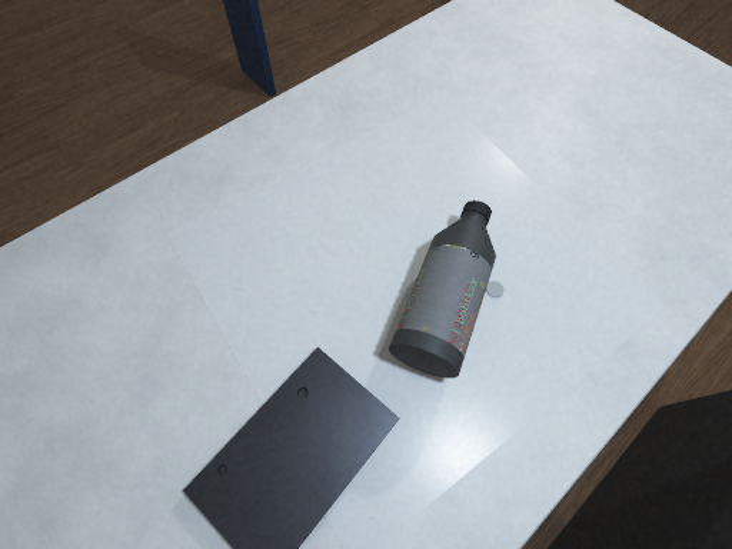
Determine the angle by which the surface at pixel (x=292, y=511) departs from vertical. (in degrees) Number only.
90
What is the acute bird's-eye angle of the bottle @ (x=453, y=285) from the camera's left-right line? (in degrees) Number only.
67
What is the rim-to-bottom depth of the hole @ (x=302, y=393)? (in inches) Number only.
0.3
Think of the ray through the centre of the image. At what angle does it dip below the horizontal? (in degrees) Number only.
64
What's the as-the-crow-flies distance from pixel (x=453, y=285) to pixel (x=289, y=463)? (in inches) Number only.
8.3
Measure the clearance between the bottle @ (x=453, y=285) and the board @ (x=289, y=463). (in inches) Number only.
1.6
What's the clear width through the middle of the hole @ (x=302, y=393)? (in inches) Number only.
0.4
